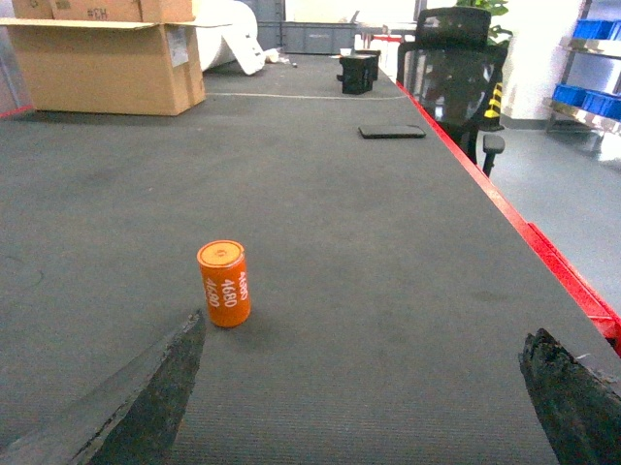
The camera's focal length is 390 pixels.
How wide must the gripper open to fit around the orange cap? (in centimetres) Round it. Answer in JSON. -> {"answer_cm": 4}
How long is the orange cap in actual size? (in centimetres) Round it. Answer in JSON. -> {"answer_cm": 9}
